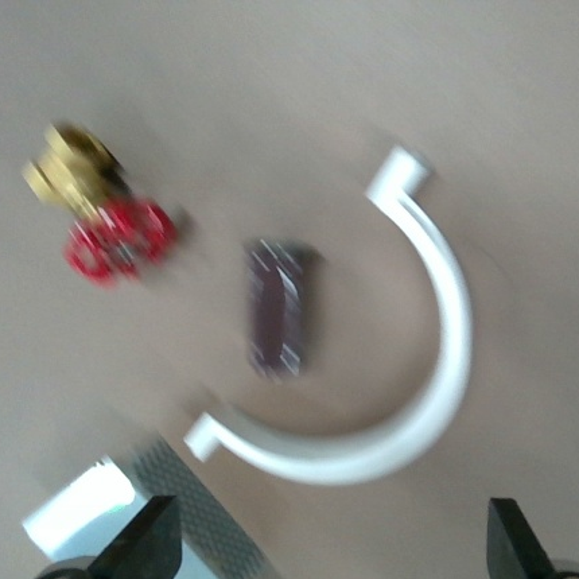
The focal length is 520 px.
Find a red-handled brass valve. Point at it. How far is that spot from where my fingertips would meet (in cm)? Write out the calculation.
Where the fingertips would meet: pixel (333, 526), depth ~ 16.4 cm
Red-handled brass valve: pixel (121, 229), depth ~ 23.9 cm
Ahead = object depth - fingertip depth = 23.9 - 16.4 = 7.5 cm
Right of the fingertips ~ -10.2 cm
Down from the fingertips ~ -10.8 cm
Straight-line distance = sqrt(ahead**2 + right**2 + down**2) = sqrt(7.5**2 + (-10.2)**2 + (-10.8)**2) = 16.6 cm
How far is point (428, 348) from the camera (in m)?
0.267
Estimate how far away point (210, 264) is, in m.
0.277
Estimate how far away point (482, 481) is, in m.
0.286
